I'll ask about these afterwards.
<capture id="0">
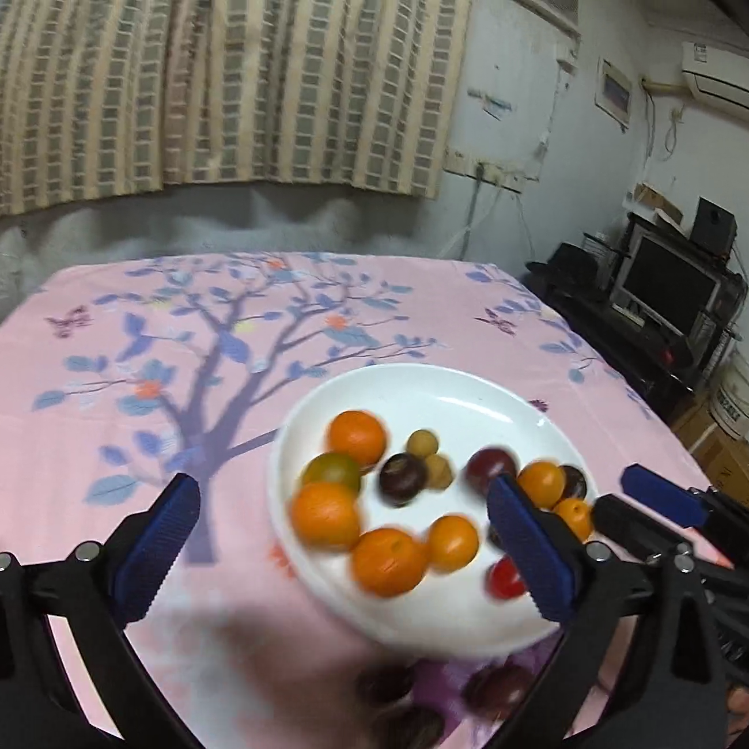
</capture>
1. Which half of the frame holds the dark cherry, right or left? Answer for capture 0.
right
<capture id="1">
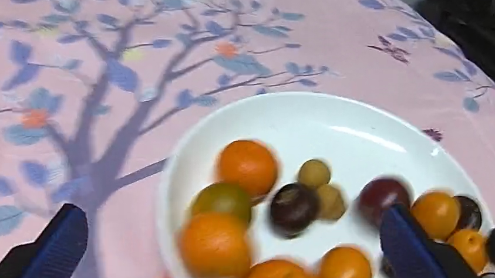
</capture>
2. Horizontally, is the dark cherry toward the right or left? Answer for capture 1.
right
